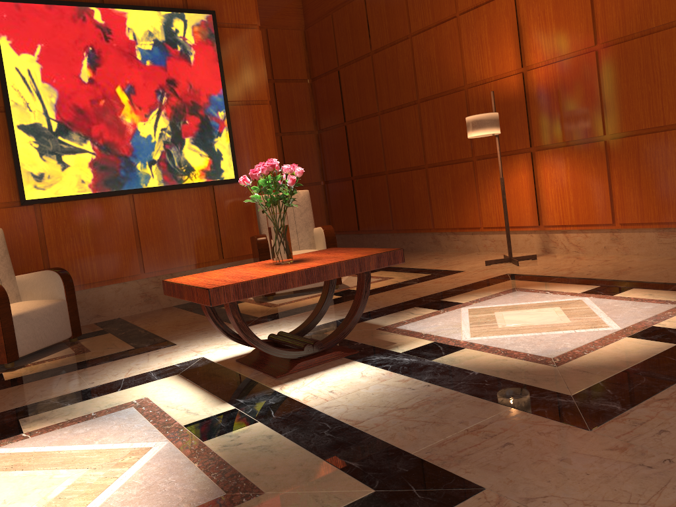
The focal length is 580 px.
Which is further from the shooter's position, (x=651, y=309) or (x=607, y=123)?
(x=607, y=123)

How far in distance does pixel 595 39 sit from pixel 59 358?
509 centimetres

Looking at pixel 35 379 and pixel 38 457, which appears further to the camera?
pixel 35 379

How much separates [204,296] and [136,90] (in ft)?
11.2

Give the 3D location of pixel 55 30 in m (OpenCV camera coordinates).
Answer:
(-2.46, -1.74, 5.09)

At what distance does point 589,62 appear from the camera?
5.26 meters

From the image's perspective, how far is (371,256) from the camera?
319 centimetres

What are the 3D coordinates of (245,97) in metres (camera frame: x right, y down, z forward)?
(-0.97, -1.39, 6.14)

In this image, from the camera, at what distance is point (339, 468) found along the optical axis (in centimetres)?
192

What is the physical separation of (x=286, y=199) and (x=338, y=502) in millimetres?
1873

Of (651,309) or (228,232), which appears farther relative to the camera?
(228,232)

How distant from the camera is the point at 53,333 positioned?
14.1ft

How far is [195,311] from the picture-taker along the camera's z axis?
5235 millimetres

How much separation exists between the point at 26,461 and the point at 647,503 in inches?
86.6

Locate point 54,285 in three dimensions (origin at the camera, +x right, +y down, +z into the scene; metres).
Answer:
(-2.18, 0.43, 4.49)

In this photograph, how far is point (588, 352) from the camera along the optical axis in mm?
2743

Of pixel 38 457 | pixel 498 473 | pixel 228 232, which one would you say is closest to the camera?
pixel 498 473

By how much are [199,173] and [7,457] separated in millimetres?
3717

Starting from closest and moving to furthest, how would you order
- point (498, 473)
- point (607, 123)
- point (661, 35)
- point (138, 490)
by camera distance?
point (498, 473)
point (138, 490)
point (661, 35)
point (607, 123)

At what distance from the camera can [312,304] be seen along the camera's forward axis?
488cm

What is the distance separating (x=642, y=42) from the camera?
4.85 metres

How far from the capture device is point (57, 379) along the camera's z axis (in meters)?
3.52

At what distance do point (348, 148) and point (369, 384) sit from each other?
6.21 meters
